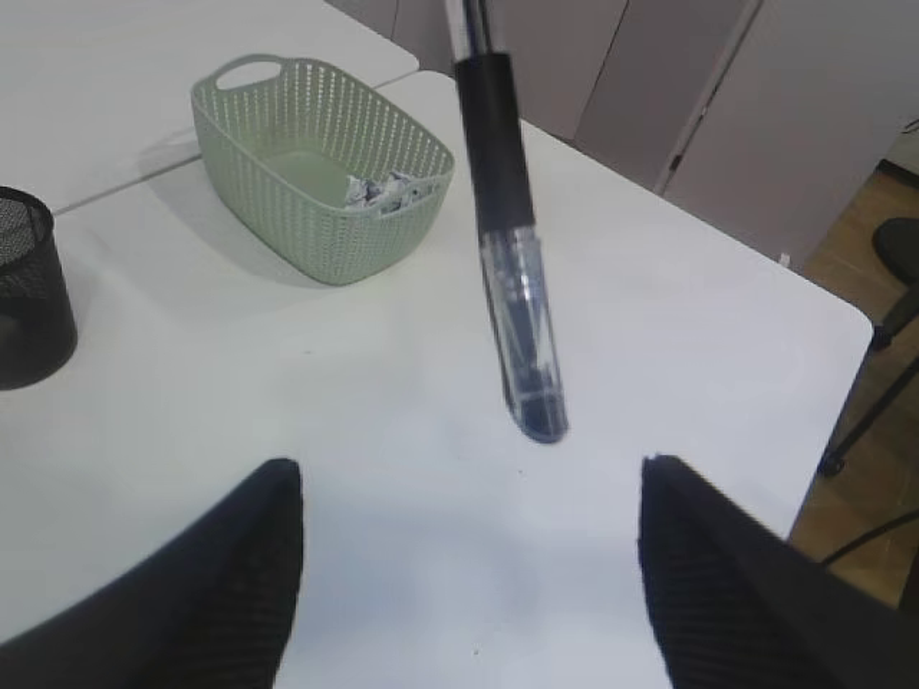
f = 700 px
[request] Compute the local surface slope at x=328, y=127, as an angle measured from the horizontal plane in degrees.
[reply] 78°
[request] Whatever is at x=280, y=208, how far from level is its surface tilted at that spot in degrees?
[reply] 84°
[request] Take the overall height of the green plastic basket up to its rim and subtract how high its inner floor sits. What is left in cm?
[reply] 8.8 cm
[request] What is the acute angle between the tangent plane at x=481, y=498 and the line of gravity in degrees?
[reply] 90°
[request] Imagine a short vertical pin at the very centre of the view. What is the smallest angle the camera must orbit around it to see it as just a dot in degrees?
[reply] 44°
